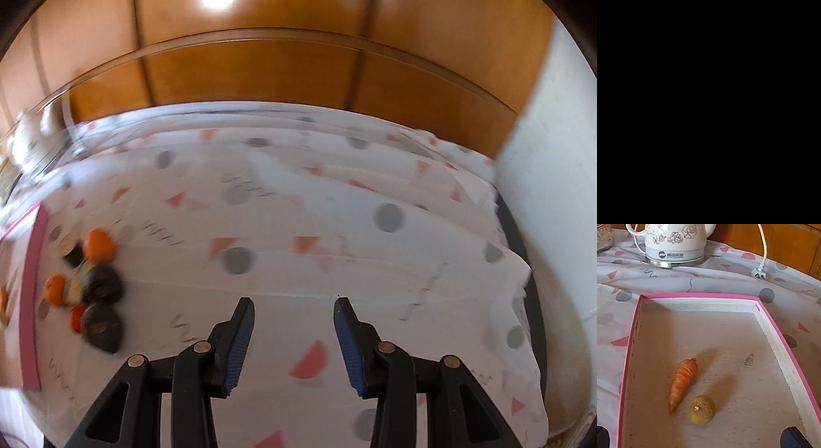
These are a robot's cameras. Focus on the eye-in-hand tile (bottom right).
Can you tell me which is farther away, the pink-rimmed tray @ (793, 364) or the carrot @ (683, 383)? The pink-rimmed tray
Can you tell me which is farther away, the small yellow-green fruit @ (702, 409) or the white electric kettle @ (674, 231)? The white electric kettle
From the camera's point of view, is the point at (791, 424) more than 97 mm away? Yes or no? Yes
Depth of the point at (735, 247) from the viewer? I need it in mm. 545 mm
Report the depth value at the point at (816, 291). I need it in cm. 46.8 cm
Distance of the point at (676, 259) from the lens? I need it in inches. 17.8 in
